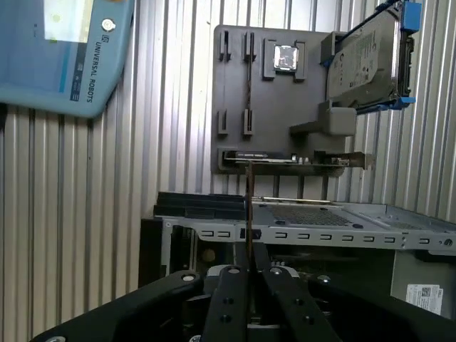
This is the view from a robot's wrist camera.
Let me know the depth of the square silver processor chip at pixel (286, 55). [inches] Digits only.
=> 15.9
I'm wondering whether the square silver processor chip at pixel (286, 55) is less wide than 2 in. (yes/no)
=> yes
